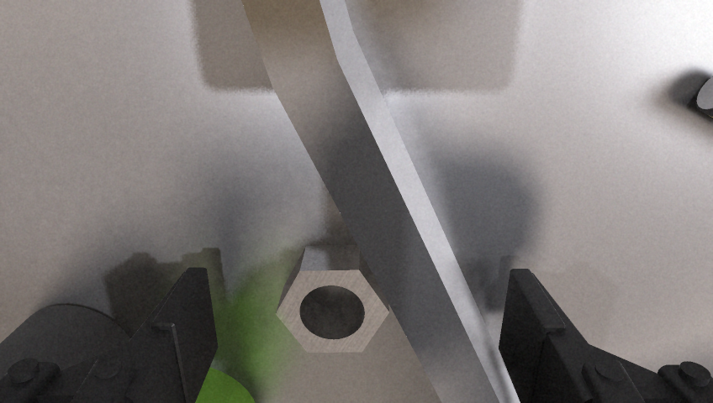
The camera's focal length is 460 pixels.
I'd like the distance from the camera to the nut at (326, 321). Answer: 13 centimeters.
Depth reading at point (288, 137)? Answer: 12 centimeters.
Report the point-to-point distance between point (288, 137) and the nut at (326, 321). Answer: 5 centimeters.
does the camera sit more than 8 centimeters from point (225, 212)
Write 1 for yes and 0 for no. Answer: 1
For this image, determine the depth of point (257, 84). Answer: 11 centimeters.
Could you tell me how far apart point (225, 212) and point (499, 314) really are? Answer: 8 centimeters.
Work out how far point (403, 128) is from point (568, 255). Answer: 6 centimeters.
